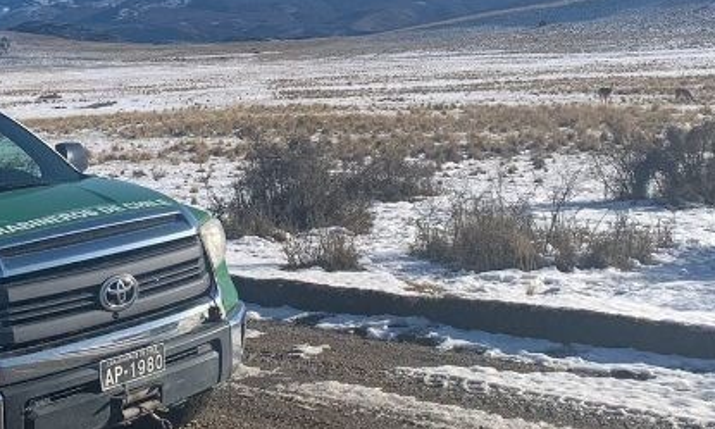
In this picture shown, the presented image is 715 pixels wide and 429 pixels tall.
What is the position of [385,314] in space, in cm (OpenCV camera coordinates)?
(20, 75, 907)

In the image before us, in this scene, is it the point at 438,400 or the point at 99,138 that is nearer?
the point at 438,400

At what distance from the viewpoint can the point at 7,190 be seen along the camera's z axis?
232 inches

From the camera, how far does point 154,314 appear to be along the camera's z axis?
5226 mm

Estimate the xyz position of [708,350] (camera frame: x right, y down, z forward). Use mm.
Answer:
(2141, 828, 7632)

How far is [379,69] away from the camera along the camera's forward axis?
7366cm

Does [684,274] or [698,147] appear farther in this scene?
[698,147]

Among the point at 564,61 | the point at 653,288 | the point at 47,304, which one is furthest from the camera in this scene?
the point at 564,61

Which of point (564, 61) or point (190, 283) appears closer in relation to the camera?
point (190, 283)

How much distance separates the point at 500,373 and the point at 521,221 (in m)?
4.30

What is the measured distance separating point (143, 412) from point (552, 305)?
3.92 m

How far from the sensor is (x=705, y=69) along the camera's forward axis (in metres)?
53.4

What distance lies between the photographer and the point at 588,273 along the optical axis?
34.2 feet

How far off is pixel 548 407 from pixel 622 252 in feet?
14.0

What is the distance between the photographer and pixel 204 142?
2723cm

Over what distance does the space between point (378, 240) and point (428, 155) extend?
8.88m

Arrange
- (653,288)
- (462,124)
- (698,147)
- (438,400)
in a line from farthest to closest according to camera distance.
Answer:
(462,124)
(698,147)
(653,288)
(438,400)

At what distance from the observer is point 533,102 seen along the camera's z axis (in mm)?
37305

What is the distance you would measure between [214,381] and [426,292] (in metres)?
3.94

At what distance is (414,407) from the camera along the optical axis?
22.2 ft

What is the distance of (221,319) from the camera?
5.58 m

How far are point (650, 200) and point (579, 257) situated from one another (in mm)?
4923

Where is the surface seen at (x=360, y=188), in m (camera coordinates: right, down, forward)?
(0.04, -0.35, 15.86)
